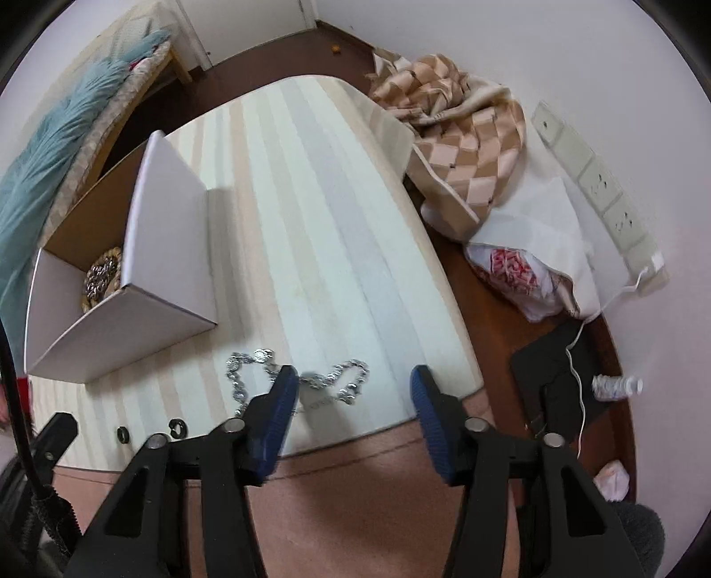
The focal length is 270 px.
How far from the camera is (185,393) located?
0.456 feet

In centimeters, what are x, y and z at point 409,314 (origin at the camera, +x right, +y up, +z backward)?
(2.8, -0.6, -13.8)

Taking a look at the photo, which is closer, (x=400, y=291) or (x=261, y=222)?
(x=400, y=291)

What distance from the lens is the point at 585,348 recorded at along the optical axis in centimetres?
47.8

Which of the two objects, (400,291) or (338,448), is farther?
(400,291)

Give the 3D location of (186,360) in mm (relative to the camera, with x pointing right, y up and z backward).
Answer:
(-103, -36, -145)

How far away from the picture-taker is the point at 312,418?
12.8 cm

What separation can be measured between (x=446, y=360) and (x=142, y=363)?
19.7 centimetres

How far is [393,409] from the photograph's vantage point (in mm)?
125

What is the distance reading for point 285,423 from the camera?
0.293ft

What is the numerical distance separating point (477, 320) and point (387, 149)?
428 millimetres

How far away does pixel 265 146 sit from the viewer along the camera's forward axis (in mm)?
191

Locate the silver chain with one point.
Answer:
(311, 381)

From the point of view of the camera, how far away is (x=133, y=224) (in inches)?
3.56

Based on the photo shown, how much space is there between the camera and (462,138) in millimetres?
477

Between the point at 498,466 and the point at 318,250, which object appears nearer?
the point at 498,466

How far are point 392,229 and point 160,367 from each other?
17.3 centimetres

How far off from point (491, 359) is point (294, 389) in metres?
0.55
